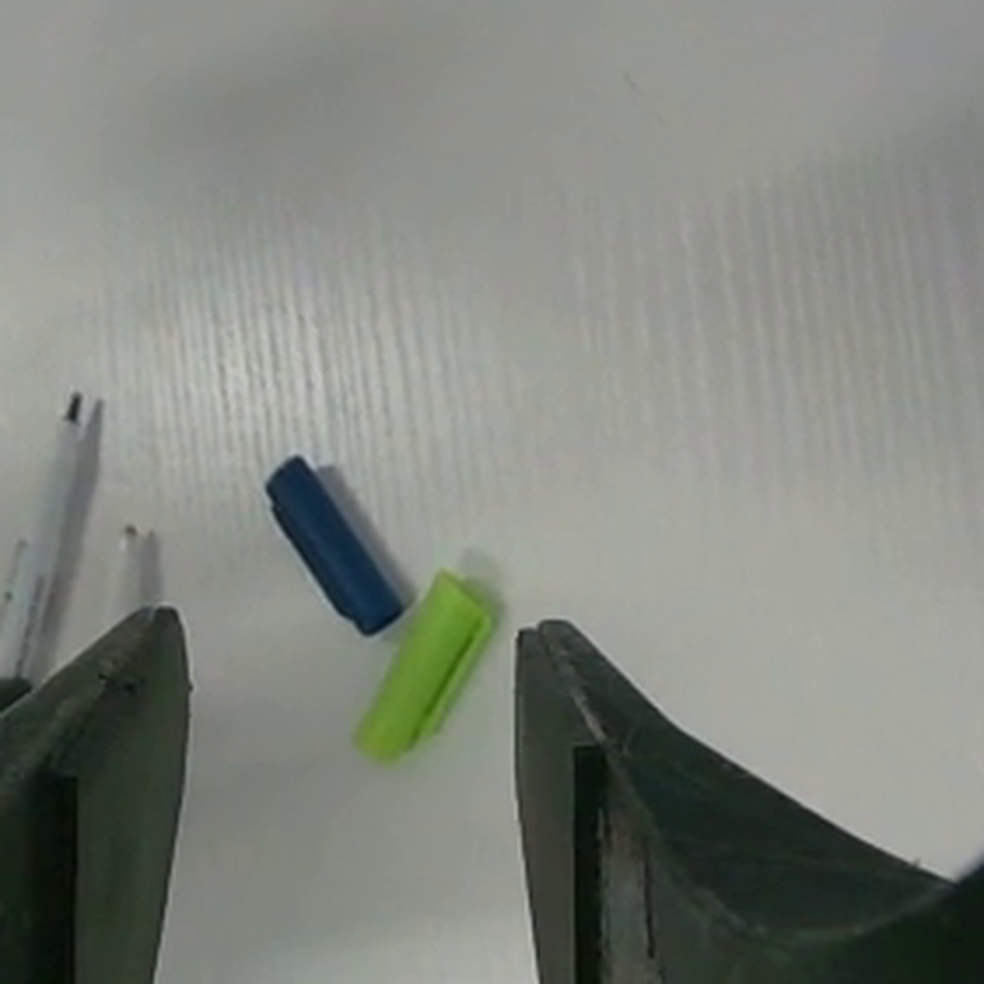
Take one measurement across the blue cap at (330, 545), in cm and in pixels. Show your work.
Real size: about 4.1 cm
Edges: (280, 470), (383, 624)
Apparent size = sqrt((383 - 280)^2 + (624 - 470)^2) = 185 px
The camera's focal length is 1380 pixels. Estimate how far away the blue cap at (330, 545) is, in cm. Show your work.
Depth = focal length * real size / apparent size = 1380 * 4.1 / 185 = 30.6 cm
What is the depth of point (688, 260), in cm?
27.7
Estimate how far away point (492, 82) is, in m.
0.299
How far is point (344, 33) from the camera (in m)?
0.317
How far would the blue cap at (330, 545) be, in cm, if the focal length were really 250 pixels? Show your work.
Depth = focal length * real size / apparent size = 250 * 4.1 / 185 = 5.5 cm
